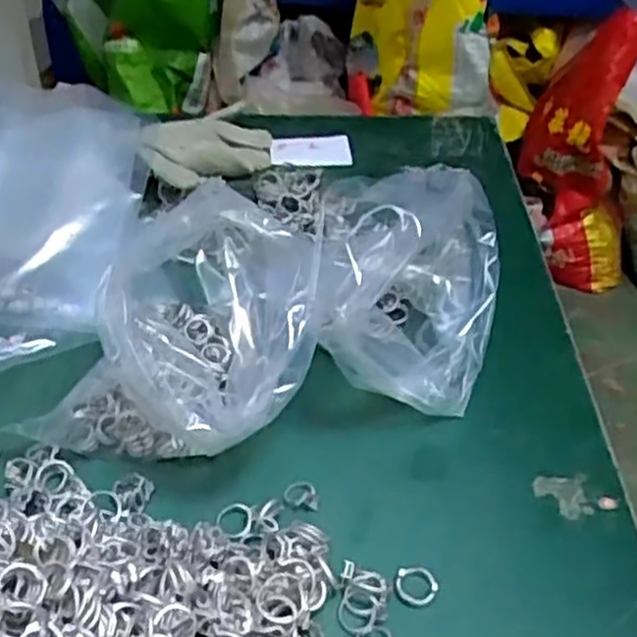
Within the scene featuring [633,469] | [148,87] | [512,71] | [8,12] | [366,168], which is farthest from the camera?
[512,71]

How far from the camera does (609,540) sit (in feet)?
1.43

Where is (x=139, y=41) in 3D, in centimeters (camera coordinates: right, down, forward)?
(-35.0, -54.1, 155.9)

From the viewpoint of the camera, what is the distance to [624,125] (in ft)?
5.61

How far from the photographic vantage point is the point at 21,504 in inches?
16.14

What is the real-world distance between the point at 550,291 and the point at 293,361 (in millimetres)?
241

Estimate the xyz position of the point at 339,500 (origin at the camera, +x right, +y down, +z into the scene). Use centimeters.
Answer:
(1.2, 10.3, 44.3)

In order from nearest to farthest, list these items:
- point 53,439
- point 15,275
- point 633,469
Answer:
point 53,439 < point 15,275 < point 633,469

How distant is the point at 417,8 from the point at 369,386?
1.23 m

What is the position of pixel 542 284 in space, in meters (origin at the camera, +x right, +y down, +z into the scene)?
(0.166, -0.025, 0.594)

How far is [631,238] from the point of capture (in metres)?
1.79

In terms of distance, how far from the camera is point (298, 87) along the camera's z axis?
5.586 feet

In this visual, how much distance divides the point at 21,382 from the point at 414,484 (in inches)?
10.30

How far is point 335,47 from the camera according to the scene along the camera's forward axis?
176.6cm

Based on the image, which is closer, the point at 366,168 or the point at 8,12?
the point at 8,12

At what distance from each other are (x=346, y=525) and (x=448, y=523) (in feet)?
0.19

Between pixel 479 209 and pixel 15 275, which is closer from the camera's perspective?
pixel 479 209

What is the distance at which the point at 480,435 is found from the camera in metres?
0.49

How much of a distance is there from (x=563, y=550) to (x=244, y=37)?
129.3cm

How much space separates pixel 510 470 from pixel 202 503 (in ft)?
0.60

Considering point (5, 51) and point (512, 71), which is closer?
point (5, 51)

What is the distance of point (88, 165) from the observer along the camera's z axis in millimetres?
629

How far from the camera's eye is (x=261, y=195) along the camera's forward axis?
674mm
